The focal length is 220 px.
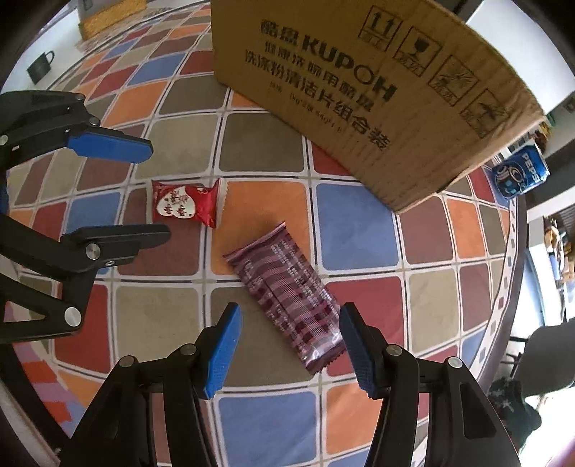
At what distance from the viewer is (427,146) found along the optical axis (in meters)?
0.100

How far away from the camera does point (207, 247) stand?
0.143m

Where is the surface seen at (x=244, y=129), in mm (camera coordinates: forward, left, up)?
(170, 40, 103)

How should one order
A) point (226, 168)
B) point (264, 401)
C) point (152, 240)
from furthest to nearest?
point (226, 168), point (264, 401), point (152, 240)

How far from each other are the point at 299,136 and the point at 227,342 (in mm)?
169

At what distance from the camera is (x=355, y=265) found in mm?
158

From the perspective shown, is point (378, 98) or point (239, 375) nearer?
point (378, 98)

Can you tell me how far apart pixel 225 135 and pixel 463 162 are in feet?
0.580

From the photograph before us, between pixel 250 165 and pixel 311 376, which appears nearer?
pixel 311 376

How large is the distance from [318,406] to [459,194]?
266mm

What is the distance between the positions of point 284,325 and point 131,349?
0.113 metres

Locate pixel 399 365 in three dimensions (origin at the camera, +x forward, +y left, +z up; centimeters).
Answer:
(6.4, -3.9, -4.2)

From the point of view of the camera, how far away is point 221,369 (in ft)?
0.255

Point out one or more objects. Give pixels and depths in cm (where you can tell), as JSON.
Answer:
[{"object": "dark mug", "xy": [41, 66]}, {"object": "purple snack", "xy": [287, 291], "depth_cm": 13.6}, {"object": "red snack", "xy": [183, 205], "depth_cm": 12.7}, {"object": "blue can", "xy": [521, 173]}]

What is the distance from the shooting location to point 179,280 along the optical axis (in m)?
0.134

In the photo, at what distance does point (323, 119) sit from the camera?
14.3 centimetres

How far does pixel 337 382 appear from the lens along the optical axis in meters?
0.135

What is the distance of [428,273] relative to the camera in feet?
0.553
